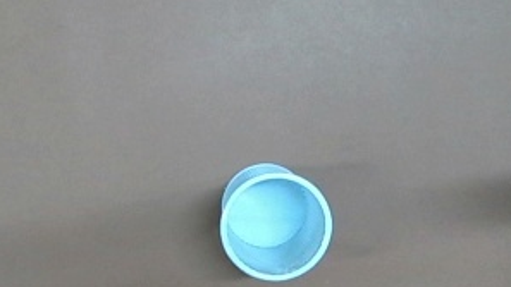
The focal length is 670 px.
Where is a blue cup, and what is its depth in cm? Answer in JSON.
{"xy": [276, 215], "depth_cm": 62.4}
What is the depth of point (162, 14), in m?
0.605
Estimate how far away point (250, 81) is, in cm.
61.4
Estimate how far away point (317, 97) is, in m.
0.616
